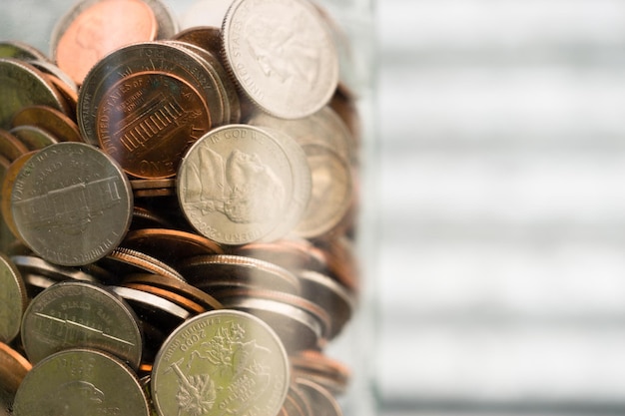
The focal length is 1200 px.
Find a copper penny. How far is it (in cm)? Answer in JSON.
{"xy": [151, 123], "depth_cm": 21.0}
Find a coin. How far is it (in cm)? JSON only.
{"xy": [140, 64], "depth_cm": 21.0}
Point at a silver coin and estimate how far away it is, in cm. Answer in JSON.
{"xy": [72, 204], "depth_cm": 21.2}
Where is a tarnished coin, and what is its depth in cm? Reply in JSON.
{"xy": [237, 273], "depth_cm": 21.0}
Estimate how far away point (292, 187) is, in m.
0.220
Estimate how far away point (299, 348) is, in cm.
21.8
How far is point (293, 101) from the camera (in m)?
0.223
